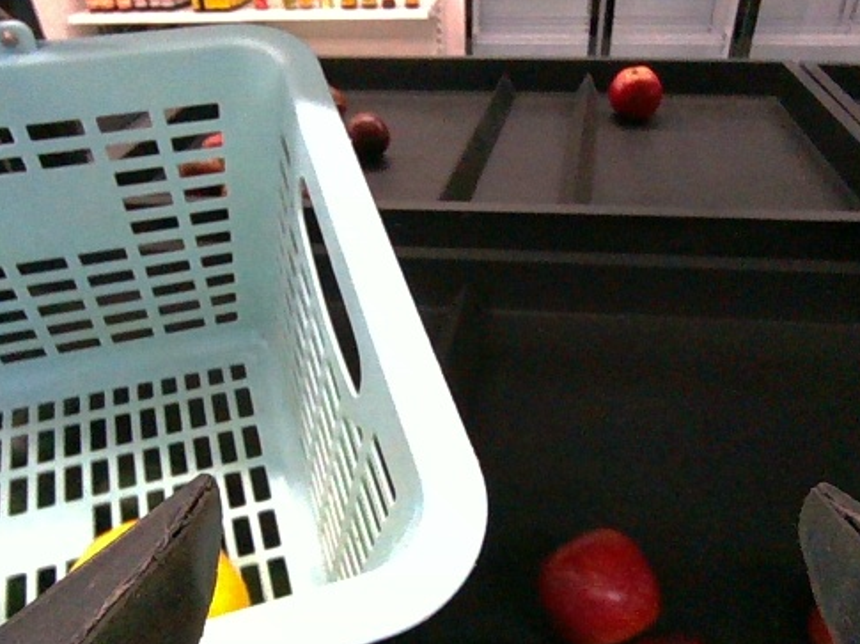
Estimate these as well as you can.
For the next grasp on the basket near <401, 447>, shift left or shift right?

left

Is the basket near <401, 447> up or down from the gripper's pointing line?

down

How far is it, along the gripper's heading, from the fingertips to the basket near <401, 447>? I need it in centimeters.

9.4cm

